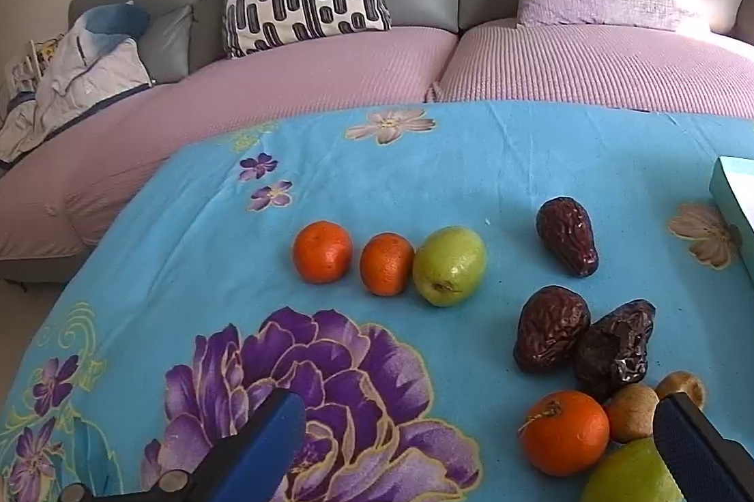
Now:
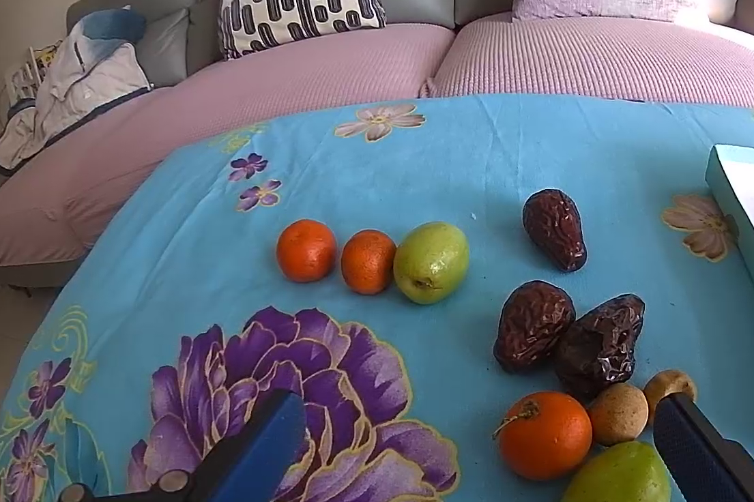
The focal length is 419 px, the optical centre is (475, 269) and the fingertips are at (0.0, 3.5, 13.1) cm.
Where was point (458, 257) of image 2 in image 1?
[477, 261]
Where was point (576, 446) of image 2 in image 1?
[596, 443]
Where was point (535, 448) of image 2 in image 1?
[557, 445]
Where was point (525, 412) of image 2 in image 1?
[548, 411]
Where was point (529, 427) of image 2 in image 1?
[551, 425]
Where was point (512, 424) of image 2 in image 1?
[535, 422]
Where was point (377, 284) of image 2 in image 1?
[395, 286]
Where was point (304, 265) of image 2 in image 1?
[322, 266]
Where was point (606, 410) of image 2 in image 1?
[622, 409]
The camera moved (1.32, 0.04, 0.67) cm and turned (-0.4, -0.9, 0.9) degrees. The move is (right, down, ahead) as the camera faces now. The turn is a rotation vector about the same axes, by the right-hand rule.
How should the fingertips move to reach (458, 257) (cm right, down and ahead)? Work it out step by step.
In image 1: (477, 261)
Lens distortion: small
Without the rotation = (477, 261) rotated by (0.4, 0.9, -0.9) degrees = (483, 258)
Parallax in x = 483 - 458 = 25 px
Pixels from centre = 483 - 475 = 8 px
Depth = (focal length * move right - pixels from centre * move ahead) / parallax = (419 * 1.32 - 8 * 0.67) / 25 = (553.08 - 5.36) / 25 = 547.72 / 25 = 21.9 cm
Right of the camera = (x - centre x) * depth / focal length = (458 - 475) * 21.9 / 419 = -0.9 cm
Down from the camera = (y - centre y) * depth / focal length = (257 - 269) * 21.9 / 419 = -0.6 cm
Offset = (right, down, depth) - fingertips = (-0.9, -0.6, 21.9) - (0.0, 3.5, 13.1) = (-0.9, -4.1, 8.8) cm
Between the fingers? no
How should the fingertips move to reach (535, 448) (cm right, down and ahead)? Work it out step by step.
In image 1: (557, 445)
Lens distortion: too large to triangulate
Depth by eye ~ 14.0 cm
Right of the camera ~ 2.1 cm
Down from the camera ~ 6.4 cm
Offset = (right, down, depth) - fingertips = (2.1, 6.4, 14.0) - (0.0, 3.5, 13.1) = (2.1, 2.9, 0.9) cm
Between the fingers? no
